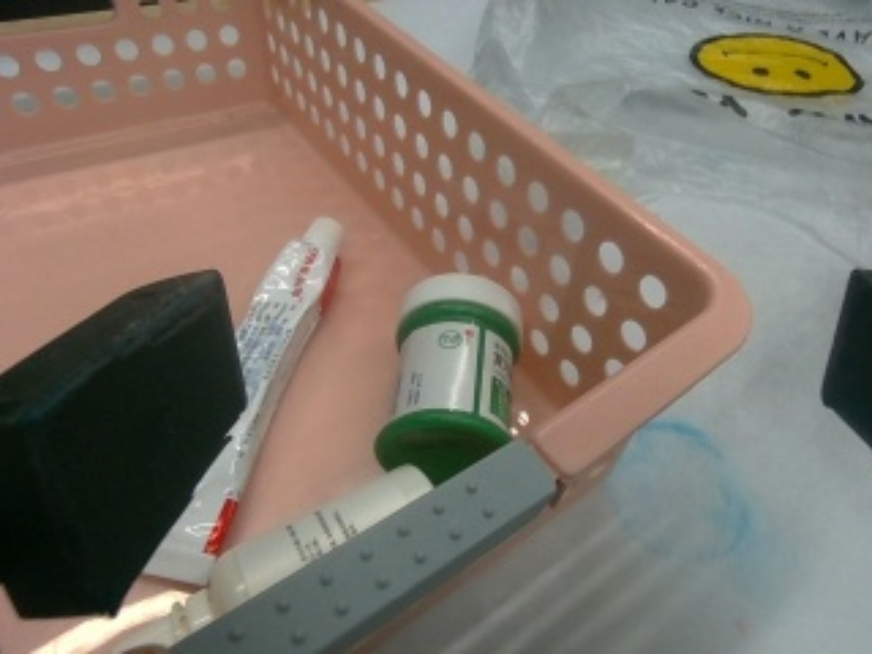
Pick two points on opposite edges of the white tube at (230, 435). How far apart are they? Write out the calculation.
Actual size ≈ 13.0 cm
Endpoints: (170, 576), (324, 218)
Apparent size = √((324 - 170)² + (576 - 218)²) = 390 px
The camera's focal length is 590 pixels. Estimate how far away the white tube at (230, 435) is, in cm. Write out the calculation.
Distance from the camera = focal length × actual size / apparent size = 590 × 13.0 / 390 = 19.7 cm
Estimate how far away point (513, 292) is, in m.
0.196
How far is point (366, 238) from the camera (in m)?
0.251
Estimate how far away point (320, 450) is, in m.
0.184
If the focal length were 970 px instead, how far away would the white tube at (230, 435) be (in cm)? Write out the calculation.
Distance from the camera = focal length × actual size / apparent size = 970 × 13.0 / 390 = 32.3 cm
